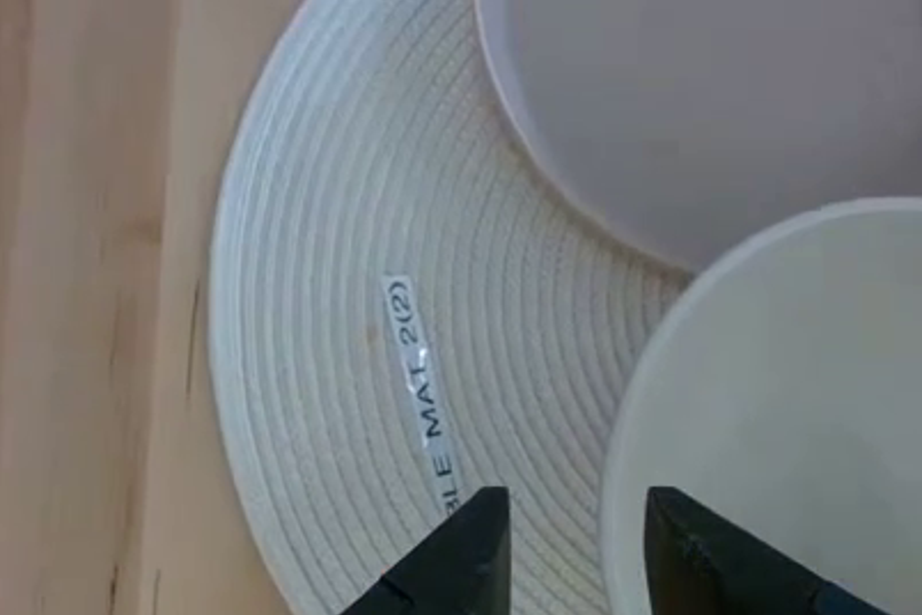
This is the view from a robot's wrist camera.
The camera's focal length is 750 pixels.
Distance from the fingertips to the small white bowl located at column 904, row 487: 17.1 centimeters.
